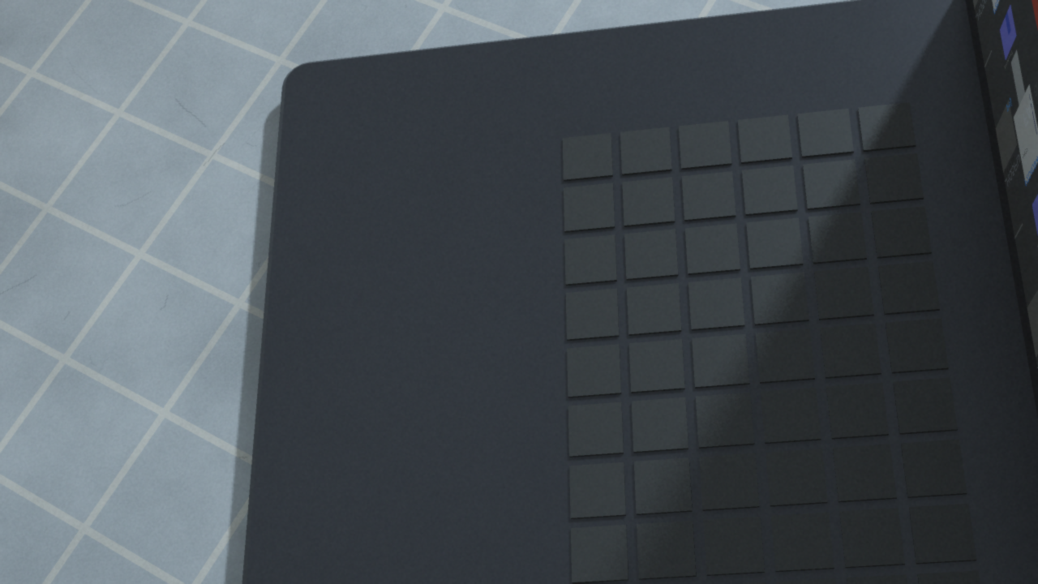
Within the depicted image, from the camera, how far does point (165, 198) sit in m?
0.531

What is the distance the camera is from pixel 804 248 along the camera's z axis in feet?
1.524

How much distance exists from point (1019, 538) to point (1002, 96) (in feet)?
0.434

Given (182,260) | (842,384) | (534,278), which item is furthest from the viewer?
(182,260)

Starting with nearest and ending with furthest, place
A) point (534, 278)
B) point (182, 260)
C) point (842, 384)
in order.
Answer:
1. point (842, 384)
2. point (534, 278)
3. point (182, 260)

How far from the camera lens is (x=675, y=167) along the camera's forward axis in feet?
1.594

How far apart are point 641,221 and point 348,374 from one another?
0.340ft

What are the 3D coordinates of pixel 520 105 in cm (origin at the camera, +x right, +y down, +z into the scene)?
(0.0, -6.2, 50.7)

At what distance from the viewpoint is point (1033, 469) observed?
1.382 ft

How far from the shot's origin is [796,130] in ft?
1.587

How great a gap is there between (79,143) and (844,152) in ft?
0.890

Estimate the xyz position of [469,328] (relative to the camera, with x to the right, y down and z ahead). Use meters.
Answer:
(-0.016, 0.011, 0.473)

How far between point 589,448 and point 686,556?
0.143ft

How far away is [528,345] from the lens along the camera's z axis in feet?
1.531

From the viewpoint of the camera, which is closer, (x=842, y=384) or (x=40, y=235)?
(x=842, y=384)

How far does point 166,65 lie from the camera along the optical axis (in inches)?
21.99

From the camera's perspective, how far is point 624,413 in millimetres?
451

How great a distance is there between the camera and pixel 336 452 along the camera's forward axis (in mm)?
462

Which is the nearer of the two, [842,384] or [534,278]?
[842,384]

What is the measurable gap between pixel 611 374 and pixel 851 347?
71mm

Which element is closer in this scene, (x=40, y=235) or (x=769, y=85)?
(x=769, y=85)

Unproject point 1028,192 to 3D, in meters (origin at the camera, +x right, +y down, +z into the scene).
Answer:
(0.145, -0.028, 0.431)

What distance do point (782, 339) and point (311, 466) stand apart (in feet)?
0.481
